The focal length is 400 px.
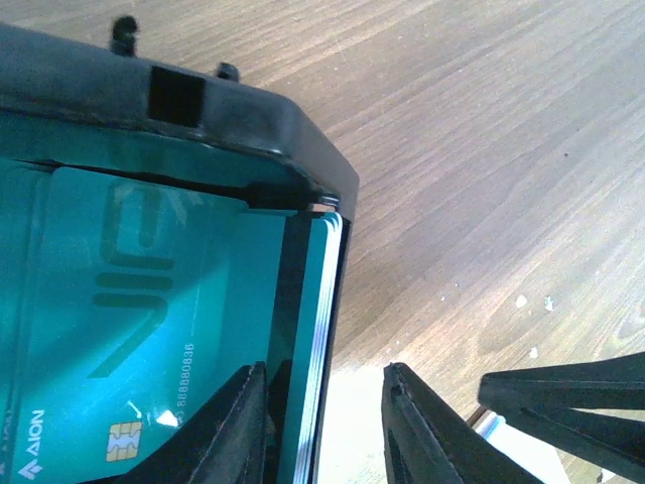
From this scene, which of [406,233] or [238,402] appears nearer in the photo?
[238,402]

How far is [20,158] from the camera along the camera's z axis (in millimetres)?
95

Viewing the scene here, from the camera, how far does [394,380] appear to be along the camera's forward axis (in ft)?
0.27

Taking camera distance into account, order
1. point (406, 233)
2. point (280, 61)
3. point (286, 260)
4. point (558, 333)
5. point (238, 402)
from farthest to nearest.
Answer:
1. point (558, 333)
2. point (406, 233)
3. point (280, 61)
4. point (286, 260)
5. point (238, 402)

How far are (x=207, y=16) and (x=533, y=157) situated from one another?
159 millimetres

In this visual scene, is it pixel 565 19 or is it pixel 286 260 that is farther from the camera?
pixel 565 19

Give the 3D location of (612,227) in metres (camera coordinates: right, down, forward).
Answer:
(0.167, -0.011, 0.225)

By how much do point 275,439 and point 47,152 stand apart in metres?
0.08

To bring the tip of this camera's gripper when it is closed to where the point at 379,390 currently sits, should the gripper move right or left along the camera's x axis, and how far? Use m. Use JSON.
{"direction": "right", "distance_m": 0.024}

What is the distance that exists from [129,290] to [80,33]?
75 mm

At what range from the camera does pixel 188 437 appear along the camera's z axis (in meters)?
0.06

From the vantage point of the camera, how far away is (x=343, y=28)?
0.14 meters

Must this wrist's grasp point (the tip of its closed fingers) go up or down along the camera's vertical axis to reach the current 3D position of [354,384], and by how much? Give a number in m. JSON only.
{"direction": "down", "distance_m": 0.023}

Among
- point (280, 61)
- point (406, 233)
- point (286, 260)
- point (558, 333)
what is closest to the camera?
point (286, 260)

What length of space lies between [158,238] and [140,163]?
3.3cm

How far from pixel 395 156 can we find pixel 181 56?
0.280 feet

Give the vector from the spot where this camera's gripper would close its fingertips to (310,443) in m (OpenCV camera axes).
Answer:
(-0.003, 0.014, 0.001)

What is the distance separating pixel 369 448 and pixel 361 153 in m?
0.12

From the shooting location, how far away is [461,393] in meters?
0.19

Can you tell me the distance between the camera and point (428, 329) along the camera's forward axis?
0.18 meters

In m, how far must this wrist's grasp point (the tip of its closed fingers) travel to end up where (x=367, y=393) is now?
0.08

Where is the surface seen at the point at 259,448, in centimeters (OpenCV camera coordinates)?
(-1.4, 4.7, 9.2)

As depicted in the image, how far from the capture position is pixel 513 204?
19.0 cm

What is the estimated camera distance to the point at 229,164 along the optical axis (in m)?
0.07

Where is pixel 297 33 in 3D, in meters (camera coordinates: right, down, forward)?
(-0.008, -0.074, 0.138)

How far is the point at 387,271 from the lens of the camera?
0.536 feet

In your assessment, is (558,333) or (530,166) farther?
(558,333)
